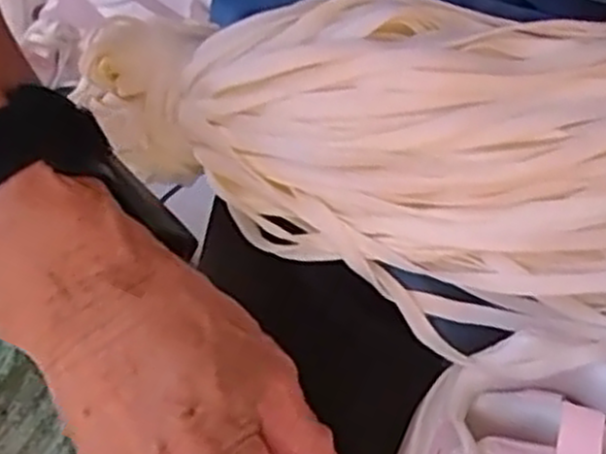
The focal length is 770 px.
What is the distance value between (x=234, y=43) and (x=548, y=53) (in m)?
0.13

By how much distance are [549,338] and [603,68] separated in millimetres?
111

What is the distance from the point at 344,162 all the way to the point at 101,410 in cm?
12.4

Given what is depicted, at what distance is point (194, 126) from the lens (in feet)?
1.07

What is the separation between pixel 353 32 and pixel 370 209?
0.236ft

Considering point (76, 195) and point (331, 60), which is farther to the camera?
point (331, 60)

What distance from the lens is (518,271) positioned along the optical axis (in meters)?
0.31

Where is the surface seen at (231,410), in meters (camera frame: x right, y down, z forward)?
(-0.019, 0.052, 0.237)

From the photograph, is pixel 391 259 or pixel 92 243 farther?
pixel 391 259

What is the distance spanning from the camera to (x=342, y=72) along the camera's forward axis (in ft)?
0.99

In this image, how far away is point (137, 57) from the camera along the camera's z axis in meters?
0.35

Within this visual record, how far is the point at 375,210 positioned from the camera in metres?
0.32

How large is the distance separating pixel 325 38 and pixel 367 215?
74mm

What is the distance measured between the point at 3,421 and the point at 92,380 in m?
0.26

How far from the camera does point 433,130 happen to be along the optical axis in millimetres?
294

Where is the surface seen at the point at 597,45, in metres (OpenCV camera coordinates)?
(0.122, -0.075, 0.300)

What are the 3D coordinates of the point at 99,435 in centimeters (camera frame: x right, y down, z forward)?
(-5.6, 5.8, 24.1)

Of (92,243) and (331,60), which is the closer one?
(92,243)

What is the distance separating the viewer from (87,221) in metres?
0.24

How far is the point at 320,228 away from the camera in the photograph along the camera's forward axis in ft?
1.05

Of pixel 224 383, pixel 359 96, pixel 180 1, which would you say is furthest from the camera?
pixel 180 1

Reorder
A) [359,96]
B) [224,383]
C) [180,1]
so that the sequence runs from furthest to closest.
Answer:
[180,1] → [359,96] → [224,383]

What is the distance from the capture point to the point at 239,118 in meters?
0.31
